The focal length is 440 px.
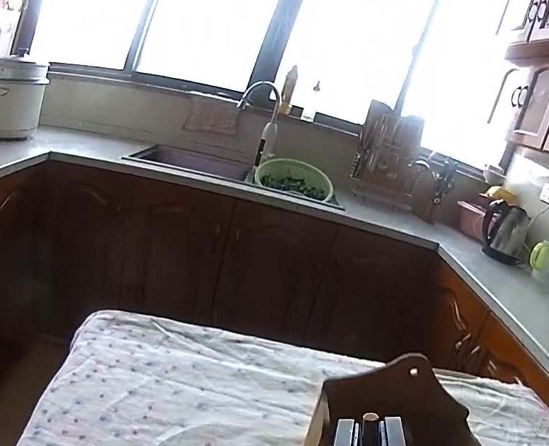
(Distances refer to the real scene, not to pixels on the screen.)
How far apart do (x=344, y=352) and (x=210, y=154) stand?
1.038 metres

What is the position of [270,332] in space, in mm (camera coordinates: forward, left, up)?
(1602, 17, -402)

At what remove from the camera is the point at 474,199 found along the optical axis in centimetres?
197.1

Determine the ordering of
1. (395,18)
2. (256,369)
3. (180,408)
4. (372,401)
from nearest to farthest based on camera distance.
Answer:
(372,401)
(180,408)
(256,369)
(395,18)

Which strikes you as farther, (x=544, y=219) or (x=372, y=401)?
(x=544, y=219)

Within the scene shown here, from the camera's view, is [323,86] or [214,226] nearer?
[214,226]

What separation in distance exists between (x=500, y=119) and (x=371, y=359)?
1235mm

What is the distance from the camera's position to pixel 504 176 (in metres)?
2.134

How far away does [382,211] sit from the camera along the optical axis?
5.646 ft

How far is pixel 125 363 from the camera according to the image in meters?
0.539

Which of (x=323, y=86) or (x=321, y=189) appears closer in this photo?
(x=321, y=189)

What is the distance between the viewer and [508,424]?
0.579m

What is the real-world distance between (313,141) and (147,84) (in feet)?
2.832

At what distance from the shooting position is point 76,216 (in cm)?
147.8

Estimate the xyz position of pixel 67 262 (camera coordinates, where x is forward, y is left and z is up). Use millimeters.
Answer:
(1526, 778, -109)

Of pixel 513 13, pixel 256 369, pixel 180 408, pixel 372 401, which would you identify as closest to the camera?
pixel 372 401

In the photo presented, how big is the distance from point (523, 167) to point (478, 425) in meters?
1.820

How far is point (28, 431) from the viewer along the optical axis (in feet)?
1.256

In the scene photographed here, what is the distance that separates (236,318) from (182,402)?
110.2 cm

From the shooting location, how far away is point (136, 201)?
1.468 m

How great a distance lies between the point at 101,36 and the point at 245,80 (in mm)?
814

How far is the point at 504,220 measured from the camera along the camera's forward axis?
153.8cm

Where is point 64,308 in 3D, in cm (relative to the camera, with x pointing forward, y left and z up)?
(157.6, 83.6, -28.5)
